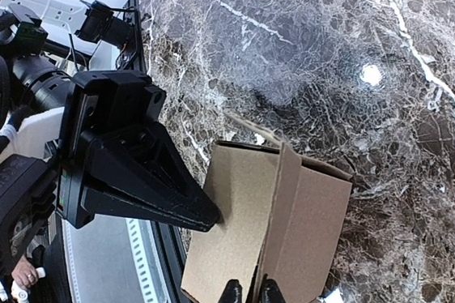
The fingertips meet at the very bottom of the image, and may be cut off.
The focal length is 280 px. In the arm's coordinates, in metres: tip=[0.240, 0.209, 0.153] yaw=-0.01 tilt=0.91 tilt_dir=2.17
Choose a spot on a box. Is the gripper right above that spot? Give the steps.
Box: pixel (281, 199)
Going straight down, the gripper lands at: (357, 248)
Error right in the picture ≈ -0.001 m
Error up in the picture ≈ 0.036 m
Picture right, in the arm's axes = (cos(yaw), sin(yaw)) = (cos(-0.01), sin(-0.01)) = (1.000, -0.010)
Picture up, in the arm's axes = (-sin(yaw), cos(yaw)) = (0.010, 1.000)
Move = error right × picture right + error up × picture up = -0.001 × (1.000, -0.010) + 0.036 × (0.010, 1.000) = (-0.001, 0.036) m
Target = tip + move = (0.240, 0.209) + (-0.001, 0.036) = (0.239, 0.245) m
Distance to move = √((-0.001)² + 0.036²) = 0.036 m
Lined up (within 0.02 m)? 0.036 ≥ 0.02, so no
